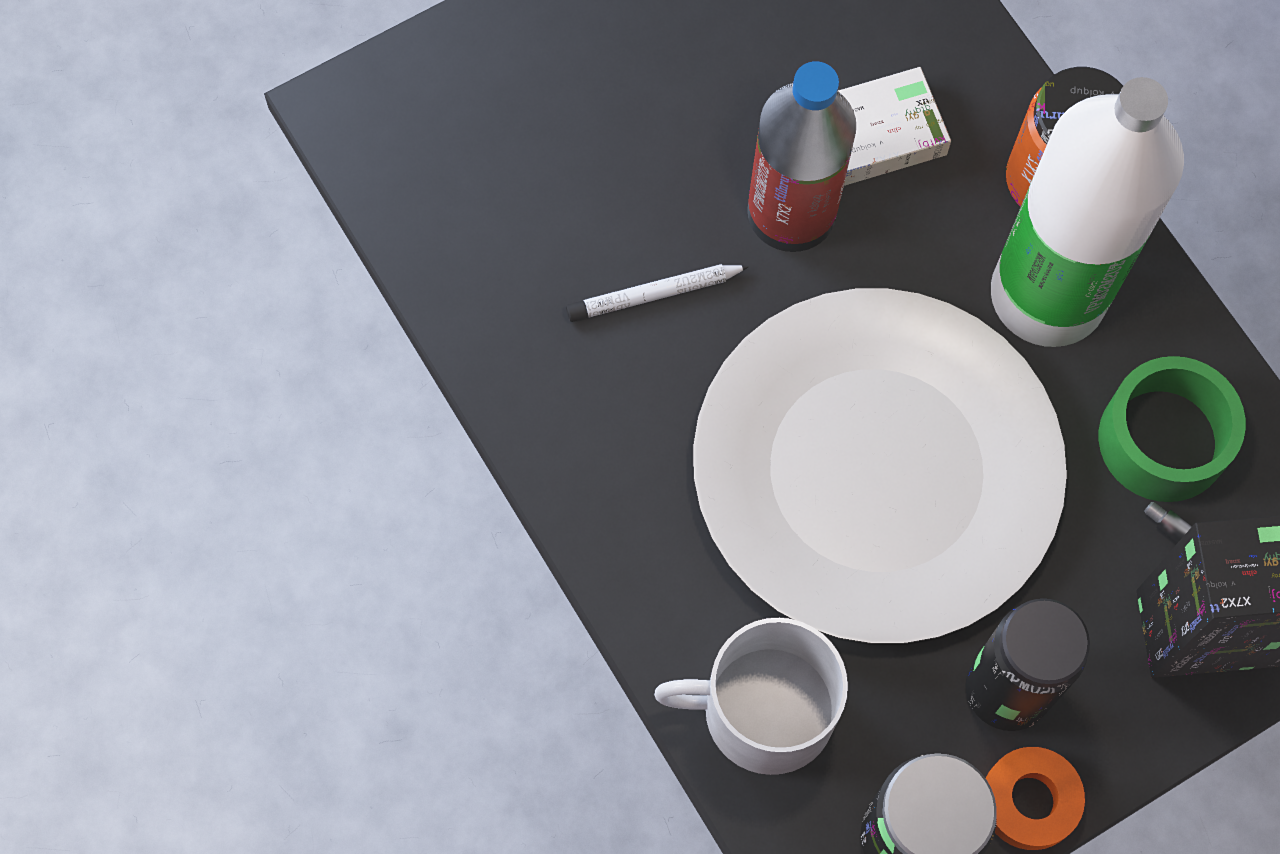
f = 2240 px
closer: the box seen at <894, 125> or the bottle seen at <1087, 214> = bottle
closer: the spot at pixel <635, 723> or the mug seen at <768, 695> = mug seen at <768, 695>
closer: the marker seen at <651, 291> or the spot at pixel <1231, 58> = marker seen at <651, 291>
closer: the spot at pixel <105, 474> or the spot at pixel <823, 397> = spot at pixel <823, 397>
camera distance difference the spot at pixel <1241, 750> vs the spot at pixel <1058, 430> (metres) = 0.82
